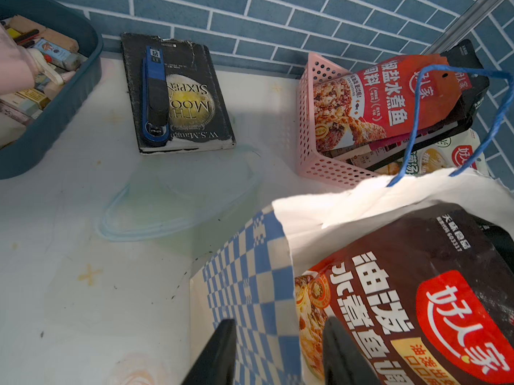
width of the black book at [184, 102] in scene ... 14.8 cm
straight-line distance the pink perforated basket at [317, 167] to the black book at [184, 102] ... 25.5 cm
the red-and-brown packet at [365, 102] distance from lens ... 45.5 cm
